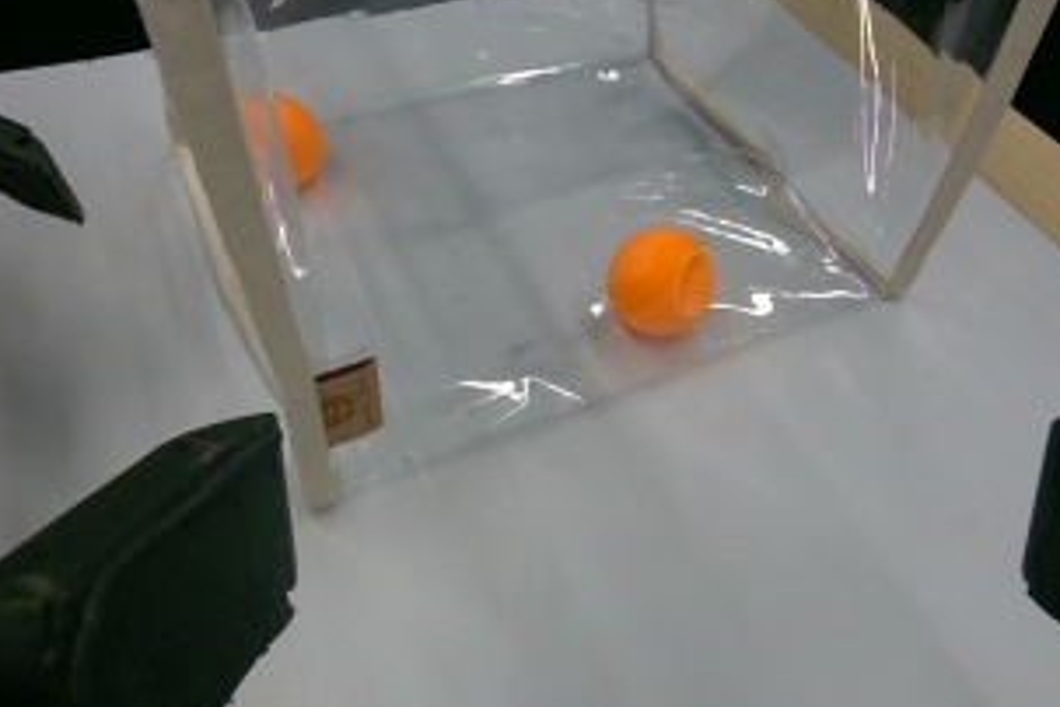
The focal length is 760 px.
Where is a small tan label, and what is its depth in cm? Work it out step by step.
Position in the image: (344, 386)
Opposite edges: (324, 408), (379, 395)
Span in the image = sqrt((379 - 324)^2 + (408 - 395)^2) = 57 px
Actual span ≈ 1.5 cm
Distance = focal length * actual span / span in the image = 760 * 1.5 / 57 = 20.0 cm
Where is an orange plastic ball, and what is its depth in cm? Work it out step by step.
Position in the image: (659, 281)
Opposite edges: (606, 281), (711, 281)
Span in the image = 711 - 606 = 105 px
Actual span ≈ 3.9 cm
Distance = focal length * actual span / span in the image = 760 * 3.9 / 105 = 28.2 cm
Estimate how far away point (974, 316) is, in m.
0.320
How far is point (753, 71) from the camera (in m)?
0.405
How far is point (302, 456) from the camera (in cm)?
21.5
